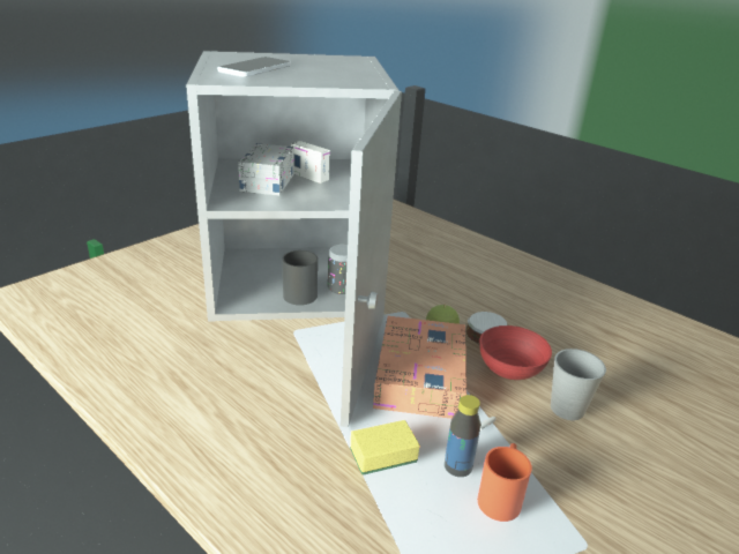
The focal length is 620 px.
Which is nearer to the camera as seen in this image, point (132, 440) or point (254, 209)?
point (132, 440)

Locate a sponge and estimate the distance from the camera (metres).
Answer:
(383, 447), 0.959 metres

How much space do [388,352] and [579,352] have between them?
1.113ft

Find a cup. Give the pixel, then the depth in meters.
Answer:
[572,388], 1.050 meters

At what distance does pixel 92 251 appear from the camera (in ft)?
8.358

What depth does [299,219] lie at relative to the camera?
1527 mm

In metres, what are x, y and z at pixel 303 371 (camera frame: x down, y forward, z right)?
(0.178, 1.170, -0.125)

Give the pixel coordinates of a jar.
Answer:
(337, 269)

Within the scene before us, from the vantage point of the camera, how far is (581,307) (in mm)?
1424

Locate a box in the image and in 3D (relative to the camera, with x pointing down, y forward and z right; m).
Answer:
(422,367), at (0.161, 1.102, 0.093)

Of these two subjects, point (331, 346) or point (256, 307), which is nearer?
point (331, 346)

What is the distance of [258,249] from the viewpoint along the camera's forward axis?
1545mm

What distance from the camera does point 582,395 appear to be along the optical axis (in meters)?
1.053

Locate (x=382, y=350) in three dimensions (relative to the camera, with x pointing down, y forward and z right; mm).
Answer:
(135, 1140, 24)

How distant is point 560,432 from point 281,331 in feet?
1.880

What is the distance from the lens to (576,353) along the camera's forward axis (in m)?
1.104

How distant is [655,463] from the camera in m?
1.015

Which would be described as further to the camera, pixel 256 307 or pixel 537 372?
pixel 256 307

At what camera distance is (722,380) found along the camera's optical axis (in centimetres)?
121.7

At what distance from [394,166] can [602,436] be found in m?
0.600

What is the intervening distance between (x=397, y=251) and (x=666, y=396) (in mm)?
725
